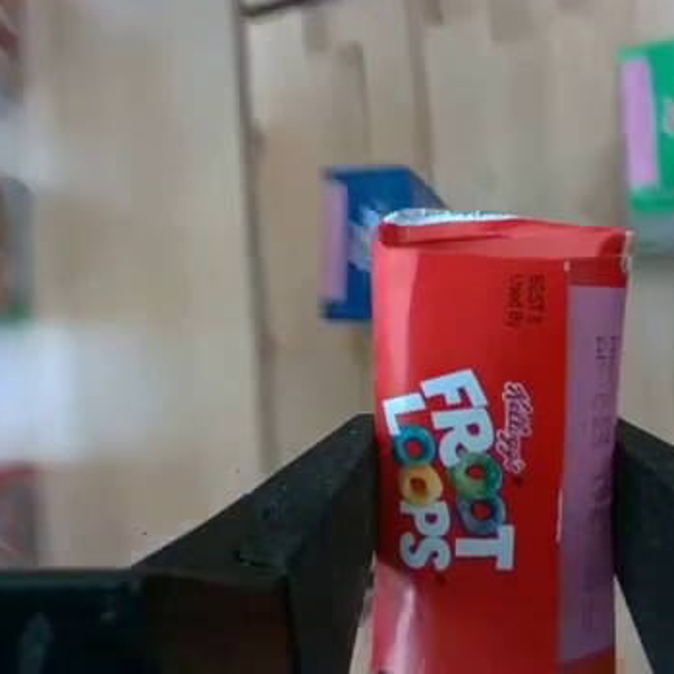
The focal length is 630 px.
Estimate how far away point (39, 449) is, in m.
0.300
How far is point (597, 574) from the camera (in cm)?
9.2
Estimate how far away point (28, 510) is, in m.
0.292
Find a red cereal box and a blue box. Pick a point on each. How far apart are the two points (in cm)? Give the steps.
Red cereal box: pixel (499, 286), depth ≈ 8.9 cm
Blue box: pixel (371, 192), depth ≈ 28.3 cm
Offset in the image plane ≈ 6.7 cm
Depth offset = 28.3 − 8.9 = 19.4 cm
Straight-line distance = √(offset in the image plane² + depth offset²) = √(6.7² + 19.4²) = 20.5 cm
